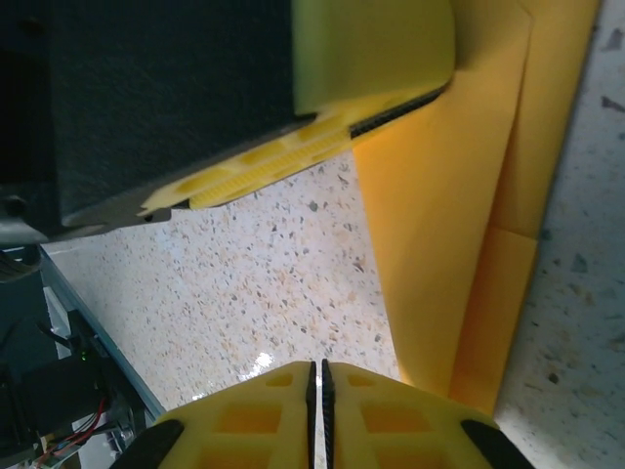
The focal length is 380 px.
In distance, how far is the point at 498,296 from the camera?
0.274 feet

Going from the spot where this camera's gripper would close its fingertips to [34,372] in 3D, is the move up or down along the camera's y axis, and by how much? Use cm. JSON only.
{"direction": "down", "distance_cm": 9.1}

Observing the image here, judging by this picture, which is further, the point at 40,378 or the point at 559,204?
the point at 40,378

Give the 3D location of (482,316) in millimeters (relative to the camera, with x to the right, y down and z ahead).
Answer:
(39, 18, 87)

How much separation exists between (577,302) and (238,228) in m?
0.12

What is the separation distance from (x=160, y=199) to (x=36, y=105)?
0.03 metres

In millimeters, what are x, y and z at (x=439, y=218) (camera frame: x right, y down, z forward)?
(29, -5, 89)

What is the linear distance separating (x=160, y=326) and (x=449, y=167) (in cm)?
22.4

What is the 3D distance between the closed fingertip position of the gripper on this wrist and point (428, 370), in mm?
29

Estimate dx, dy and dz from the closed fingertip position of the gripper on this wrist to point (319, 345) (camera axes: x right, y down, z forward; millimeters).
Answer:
(1, 3, 42)

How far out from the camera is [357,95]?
5.2 cm

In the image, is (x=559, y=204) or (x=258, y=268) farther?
(x=258, y=268)

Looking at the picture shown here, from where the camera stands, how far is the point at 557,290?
0.251 feet

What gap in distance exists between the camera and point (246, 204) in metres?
0.15

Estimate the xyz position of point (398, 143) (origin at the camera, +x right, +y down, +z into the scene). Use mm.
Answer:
(21, -23, 94)

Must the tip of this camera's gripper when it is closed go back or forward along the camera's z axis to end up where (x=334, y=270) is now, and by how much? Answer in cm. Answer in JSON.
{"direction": "forward", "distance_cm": 2.8}

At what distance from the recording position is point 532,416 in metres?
0.09

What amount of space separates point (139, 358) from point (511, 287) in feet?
0.99

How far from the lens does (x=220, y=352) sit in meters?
0.19

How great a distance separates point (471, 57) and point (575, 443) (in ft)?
0.27

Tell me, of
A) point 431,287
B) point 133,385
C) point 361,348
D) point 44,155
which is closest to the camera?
point 44,155

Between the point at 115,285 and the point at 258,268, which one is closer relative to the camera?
the point at 258,268

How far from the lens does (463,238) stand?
0.09m

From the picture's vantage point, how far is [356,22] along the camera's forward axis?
0.05 m

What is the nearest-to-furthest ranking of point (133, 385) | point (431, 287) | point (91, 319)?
1. point (431, 287)
2. point (133, 385)
3. point (91, 319)

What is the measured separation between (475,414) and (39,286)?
0.73 meters

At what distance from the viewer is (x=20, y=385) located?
338 mm
